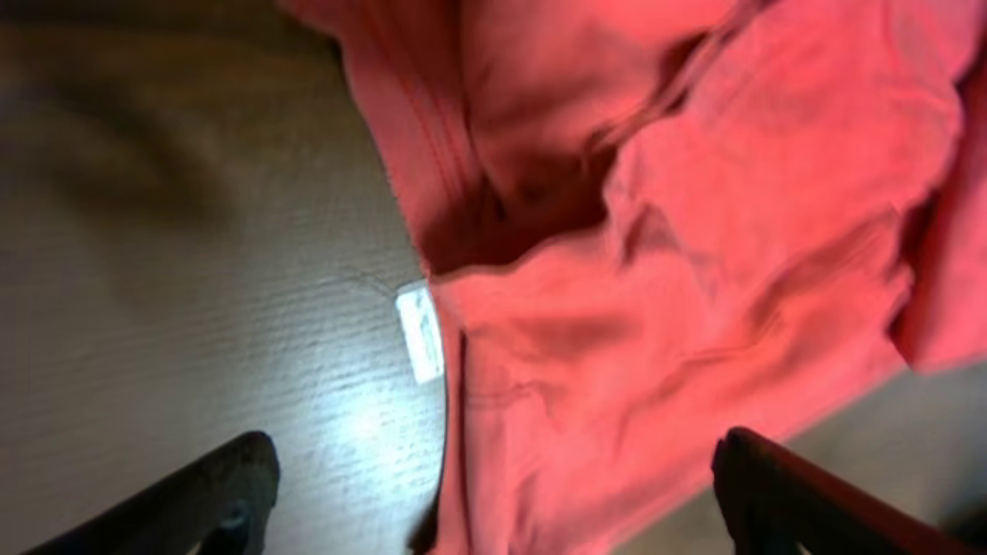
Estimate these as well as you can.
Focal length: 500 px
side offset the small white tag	Left by 2.5cm
